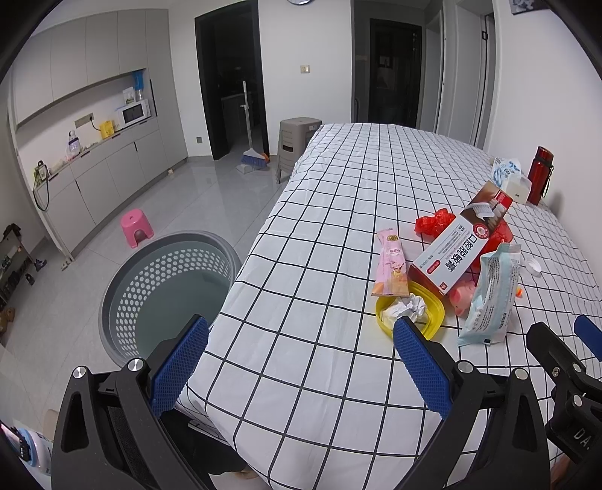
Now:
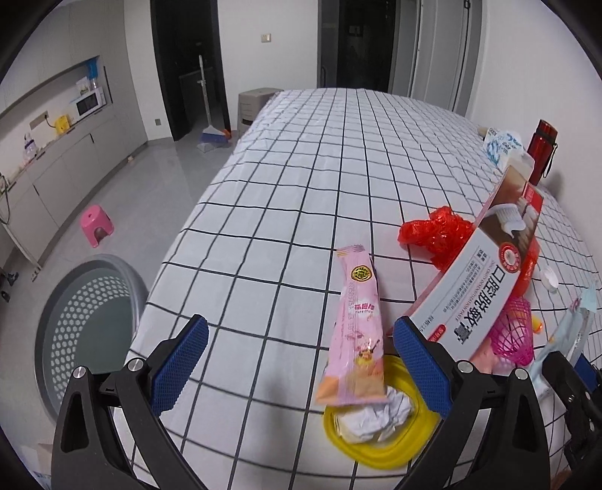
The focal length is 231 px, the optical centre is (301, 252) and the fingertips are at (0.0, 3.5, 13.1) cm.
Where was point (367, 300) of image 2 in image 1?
[396, 248]
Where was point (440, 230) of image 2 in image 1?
[440, 221]
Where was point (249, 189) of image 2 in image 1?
[316, 195]
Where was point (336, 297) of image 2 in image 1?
[378, 255]
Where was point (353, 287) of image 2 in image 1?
[388, 243]
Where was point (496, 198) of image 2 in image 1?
[474, 200]
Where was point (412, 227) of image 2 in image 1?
[422, 220]
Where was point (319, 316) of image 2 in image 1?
[367, 264]
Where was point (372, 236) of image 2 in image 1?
[398, 228]
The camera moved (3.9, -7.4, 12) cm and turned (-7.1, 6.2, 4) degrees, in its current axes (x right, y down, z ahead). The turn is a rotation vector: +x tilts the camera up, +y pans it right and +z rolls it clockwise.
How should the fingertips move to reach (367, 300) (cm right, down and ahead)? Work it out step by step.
Match in image 1: (396, 248)
Lens distortion: small
Without the rotation = (396, 248) rotated by (7.1, -6.2, -4) degrees = (367, 214)
Disparity in y = 214 - 300 = -86 px
Pixels from centre = 214 - 252 = -38 px
Depth = (focal length * move down - pixels from centre * move ahead) / disparity = (231 * (-7.4) - (-38) * 12) / (-86) = (-1709.4 - (-456)) / (-86) = -1253.4 / (-86) = 14.6 cm
Right of the camera ~ 4.3 cm
Down from the camera ~ 3.2 cm
From the fingertips = (right, down, depth) - fingertips = (4.3, 3.2, 14.6) - (0.0, 3.5, 13.1) = (4.3, -0.3, 1.5) cm
Is that point where the fingertips would close? maybe
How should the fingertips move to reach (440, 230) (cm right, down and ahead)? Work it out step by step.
Match in image 1: (440, 221)
Lens distortion: too large to triangulate
Estimated depth ~ 18.0 cm
Right of the camera ~ 12.5 cm
Down from the camera ~ -1.9 cm
From the fingertips = (right, down, depth) - fingertips = (12.5, -1.9, 18.0) - (0.0, 3.5, 13.1) = (12.5, -5.4, 4.9) cm
Is that point where the fingertips would close? no
